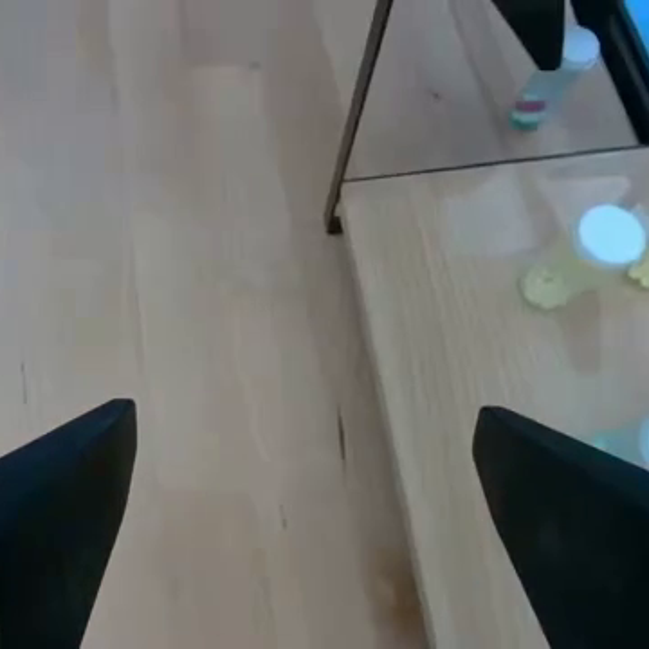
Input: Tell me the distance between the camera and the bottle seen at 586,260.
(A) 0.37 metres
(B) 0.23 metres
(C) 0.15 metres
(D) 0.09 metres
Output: B
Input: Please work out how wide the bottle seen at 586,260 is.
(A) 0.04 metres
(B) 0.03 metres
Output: B
